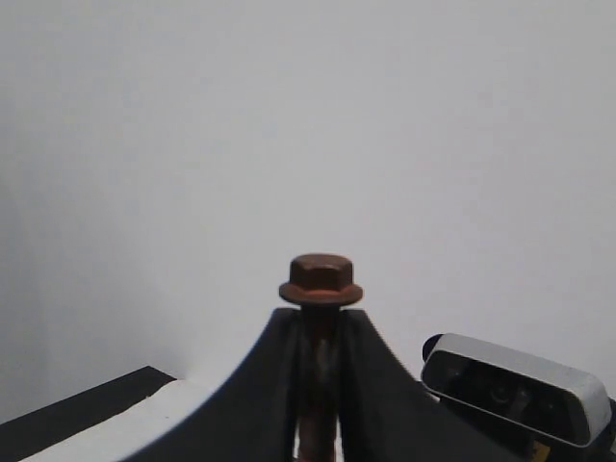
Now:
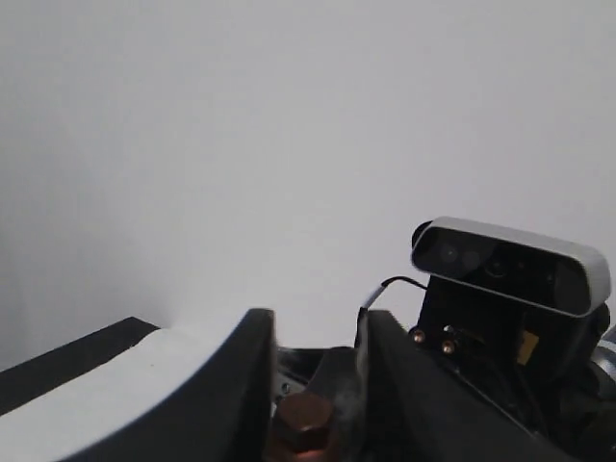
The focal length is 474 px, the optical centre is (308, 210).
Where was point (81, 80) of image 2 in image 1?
[117, 135]
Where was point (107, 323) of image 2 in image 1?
[123, 372]
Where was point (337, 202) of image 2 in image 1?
[356, 258]
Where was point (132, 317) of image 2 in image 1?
[148, 366]
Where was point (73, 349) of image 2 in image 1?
[90, 398]
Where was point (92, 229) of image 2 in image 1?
[117, 277]
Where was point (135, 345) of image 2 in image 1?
[150, 395]
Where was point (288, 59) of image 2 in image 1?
[312, 120]
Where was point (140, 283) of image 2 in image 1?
[158, 332]
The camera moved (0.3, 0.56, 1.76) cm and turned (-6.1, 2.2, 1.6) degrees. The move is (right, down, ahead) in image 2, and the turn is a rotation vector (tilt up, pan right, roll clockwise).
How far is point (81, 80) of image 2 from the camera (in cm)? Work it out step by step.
In image 1: (117, 135)
Lens distortion: small
Without the rotation = (117, 135) rotated by (6.1, -2.2, -1.6) degrees = (88, 86)
Parallax in x = 88 - 81 = 7 px, too small to triangulate
Depth by eye ≈ 79.4 cm
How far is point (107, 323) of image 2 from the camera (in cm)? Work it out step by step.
In image 1: (123, 372)
Lens distortion: small
Without the rotation = (123, 372) rotated by (6.1, -2.2, -1.6) degrees = (112, 325)
Parallax in x = 112 - 107 = 5 px, too small to triangulate
Depth by eye ≈ 88.2 cm
